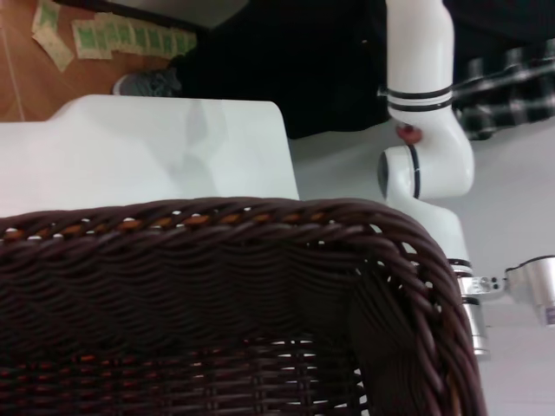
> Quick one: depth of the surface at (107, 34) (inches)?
54.8 inches
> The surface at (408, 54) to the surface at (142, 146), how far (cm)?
27.8 centimeters
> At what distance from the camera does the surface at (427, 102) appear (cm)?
51.2 centimeters
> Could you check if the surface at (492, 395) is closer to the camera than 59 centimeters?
No
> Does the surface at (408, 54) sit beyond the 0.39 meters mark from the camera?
Yes
